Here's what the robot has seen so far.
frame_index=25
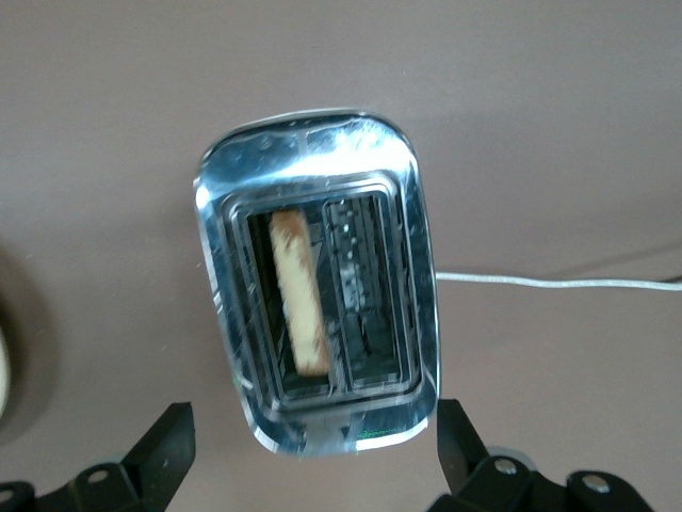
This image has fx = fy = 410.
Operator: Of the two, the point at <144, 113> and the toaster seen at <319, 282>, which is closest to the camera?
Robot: toaster seen at <319, 282>
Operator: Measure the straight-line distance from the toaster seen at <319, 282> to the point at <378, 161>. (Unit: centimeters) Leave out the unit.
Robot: 9.1
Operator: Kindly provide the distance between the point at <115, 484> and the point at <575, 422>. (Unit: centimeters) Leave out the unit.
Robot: 58.5
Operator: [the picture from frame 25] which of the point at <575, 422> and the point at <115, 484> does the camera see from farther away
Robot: point at <575, 422>
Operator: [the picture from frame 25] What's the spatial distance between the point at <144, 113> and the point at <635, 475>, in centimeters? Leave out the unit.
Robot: 76.1
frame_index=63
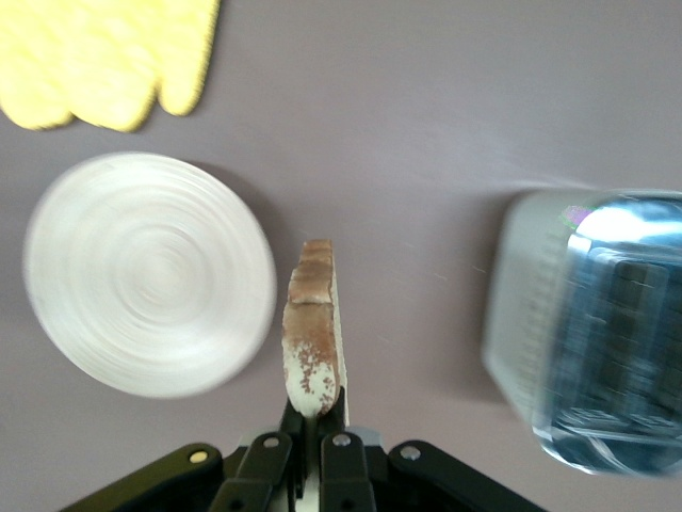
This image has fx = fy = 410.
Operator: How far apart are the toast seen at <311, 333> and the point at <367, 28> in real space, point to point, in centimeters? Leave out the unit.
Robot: 45.0
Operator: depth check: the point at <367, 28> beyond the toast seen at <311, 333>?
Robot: yes
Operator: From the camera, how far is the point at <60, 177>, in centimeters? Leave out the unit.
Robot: 52.1
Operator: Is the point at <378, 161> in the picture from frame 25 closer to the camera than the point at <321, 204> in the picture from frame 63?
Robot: yes
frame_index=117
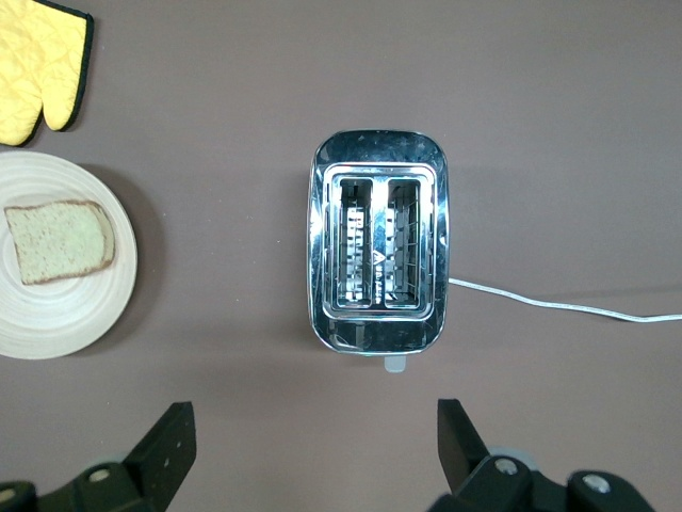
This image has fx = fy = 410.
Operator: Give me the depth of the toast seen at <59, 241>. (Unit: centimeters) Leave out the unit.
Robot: 61.9
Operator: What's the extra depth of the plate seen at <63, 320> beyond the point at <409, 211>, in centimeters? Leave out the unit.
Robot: 13.1
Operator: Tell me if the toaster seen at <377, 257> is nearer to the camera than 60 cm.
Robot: yes
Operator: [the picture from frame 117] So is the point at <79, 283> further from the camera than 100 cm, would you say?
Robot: no
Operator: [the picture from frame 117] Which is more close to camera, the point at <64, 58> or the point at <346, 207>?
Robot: point at <346, 207>
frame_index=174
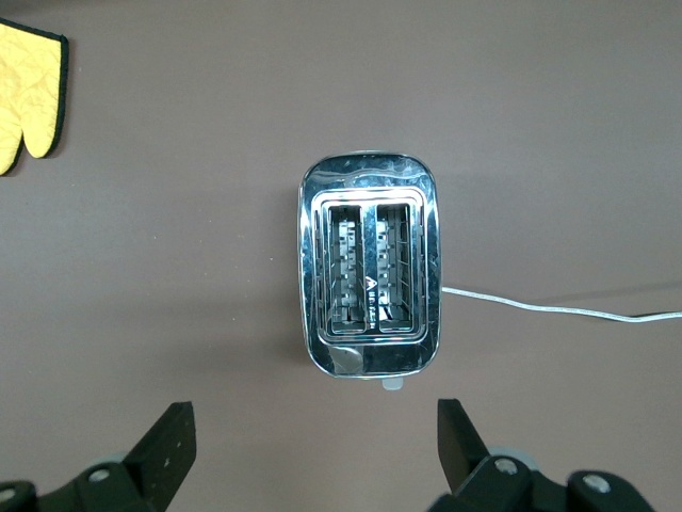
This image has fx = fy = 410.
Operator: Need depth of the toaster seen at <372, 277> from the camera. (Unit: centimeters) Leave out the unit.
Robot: 45.0
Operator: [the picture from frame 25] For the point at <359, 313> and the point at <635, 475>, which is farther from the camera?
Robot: point at <635, 475>
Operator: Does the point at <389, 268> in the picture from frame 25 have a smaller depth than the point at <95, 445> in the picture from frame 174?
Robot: yes
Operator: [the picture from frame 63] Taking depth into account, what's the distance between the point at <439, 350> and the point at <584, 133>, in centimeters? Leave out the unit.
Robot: 31.6
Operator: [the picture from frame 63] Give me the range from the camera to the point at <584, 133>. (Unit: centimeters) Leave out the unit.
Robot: 48.3
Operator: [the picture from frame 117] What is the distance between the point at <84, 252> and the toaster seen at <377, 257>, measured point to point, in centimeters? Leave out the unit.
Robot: 45.8
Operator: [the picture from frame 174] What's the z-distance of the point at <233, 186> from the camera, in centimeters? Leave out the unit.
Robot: 62.5
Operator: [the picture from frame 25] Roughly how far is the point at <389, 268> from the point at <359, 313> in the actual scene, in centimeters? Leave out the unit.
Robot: 5.4
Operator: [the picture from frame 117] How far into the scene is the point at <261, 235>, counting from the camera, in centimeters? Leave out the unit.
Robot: 63.2
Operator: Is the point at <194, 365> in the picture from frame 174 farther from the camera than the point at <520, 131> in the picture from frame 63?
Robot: yes
